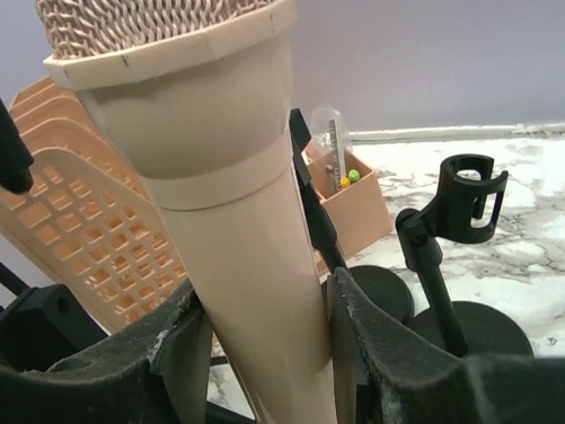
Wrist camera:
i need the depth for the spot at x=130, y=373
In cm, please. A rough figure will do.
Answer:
The z-distance from the camera to the spot at x=130, y=373 is 7 cm.
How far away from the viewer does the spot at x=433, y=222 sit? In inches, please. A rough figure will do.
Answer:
Relative to the camera, the spot at x=433, y=222 sits at a depth of 11 in.
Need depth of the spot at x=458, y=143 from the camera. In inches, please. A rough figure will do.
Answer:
The spot at x=458, y=143 appears at a camera distance of 23 in.
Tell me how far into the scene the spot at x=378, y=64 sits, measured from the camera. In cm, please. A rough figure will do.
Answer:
The camera is separated from the spot at x=378, y=64 by 63 cm.
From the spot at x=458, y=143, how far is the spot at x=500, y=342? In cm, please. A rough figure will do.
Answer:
The distance from the spot at x=458, y=143 to the spot at x=500, y=342 is 32 cm.
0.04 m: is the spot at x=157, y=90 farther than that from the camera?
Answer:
Yep
